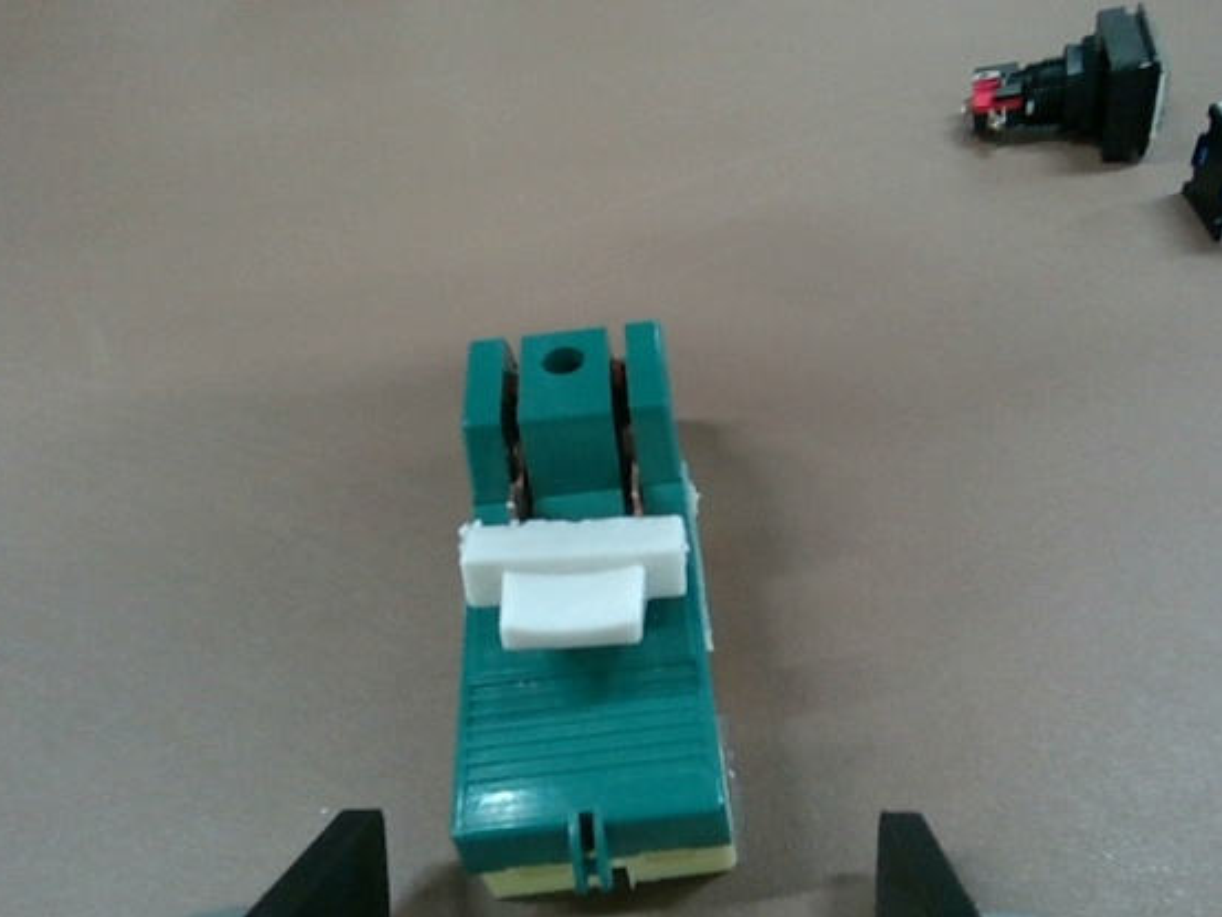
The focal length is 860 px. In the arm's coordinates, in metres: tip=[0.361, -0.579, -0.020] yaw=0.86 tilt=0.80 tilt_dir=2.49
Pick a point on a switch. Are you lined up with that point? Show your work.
Switch: at (586, 663)
Spot straight below the gripper: (631, 863)
Gap right in the picture ≈ -0.003 m
Gap up in the picture ≈ 0.021 m
Picture right, in the arm's axes = (cos(yaw), sin(yaw)) = (cos(0.86), sin(0.86)) = (0.652, 0.758)
Picture up, in the arm's axes = (-sin(yaw), cos(yaw)) = (-0.758, 0.652)
Move = gap right × picture right + gap up × picture up = -0.003 × (0.652, 0.758) + 0.021 × (-0.758, 0.652) = (-0.018, 0.011) m
New position = tip + move = (0.361, -0.579) + (-0.018, 0.011) = (0.343, -0.568) m
Distance to move = √((-0.018)² + 0.011²) = 0.021 m
Lined up (within 0.02 m)? 0.021 ≥ 0.02, so no
